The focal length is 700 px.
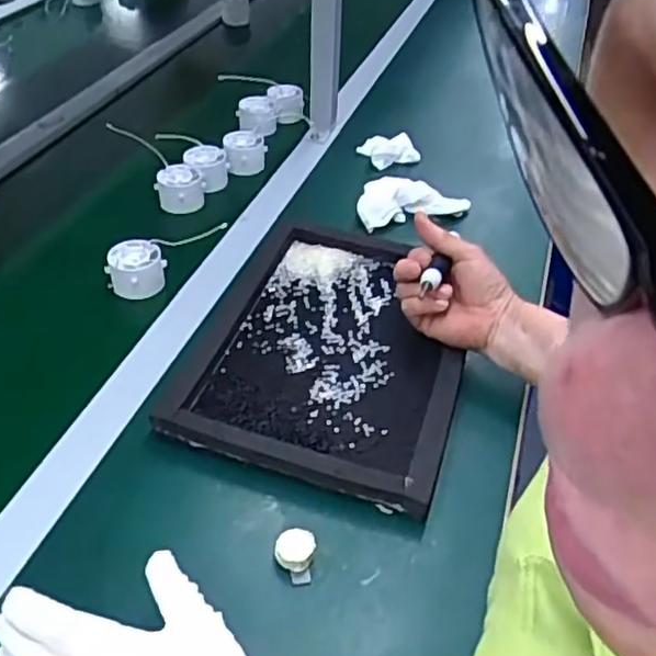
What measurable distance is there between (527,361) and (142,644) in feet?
1.211

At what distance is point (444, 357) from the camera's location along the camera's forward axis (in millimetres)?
614

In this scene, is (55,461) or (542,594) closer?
(542,594)

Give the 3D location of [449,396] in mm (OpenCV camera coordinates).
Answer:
(101, 57, 581)

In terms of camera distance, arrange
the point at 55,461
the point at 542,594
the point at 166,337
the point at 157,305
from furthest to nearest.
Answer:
1. the point at 157,305
2. the point at 166,337
3. the point at 55,461
4. the point at 542,594

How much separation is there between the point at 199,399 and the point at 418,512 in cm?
19.1

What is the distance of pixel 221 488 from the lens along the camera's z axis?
0.521 m

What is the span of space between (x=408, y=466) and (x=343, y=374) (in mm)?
116

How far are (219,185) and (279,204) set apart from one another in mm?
88

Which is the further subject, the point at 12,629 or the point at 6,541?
the point at 6,541

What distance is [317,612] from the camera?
45.4 cm

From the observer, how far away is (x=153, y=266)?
0.672m

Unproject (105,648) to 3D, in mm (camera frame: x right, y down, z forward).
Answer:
(-118, 170, 371)

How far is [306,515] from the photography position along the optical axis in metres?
0.507

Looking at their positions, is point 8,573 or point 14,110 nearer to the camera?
point 8,573

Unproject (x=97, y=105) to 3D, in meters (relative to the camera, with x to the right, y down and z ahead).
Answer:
(-0.359, -0.345, 1.083)

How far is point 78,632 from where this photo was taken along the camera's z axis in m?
0.375

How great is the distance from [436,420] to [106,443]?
0.257m

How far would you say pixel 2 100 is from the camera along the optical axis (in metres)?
1.397

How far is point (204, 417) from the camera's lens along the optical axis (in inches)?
21.34

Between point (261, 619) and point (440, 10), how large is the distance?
1.446 metres

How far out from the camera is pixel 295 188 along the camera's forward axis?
869mm

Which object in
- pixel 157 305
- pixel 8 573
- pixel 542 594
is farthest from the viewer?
pixel 157 305
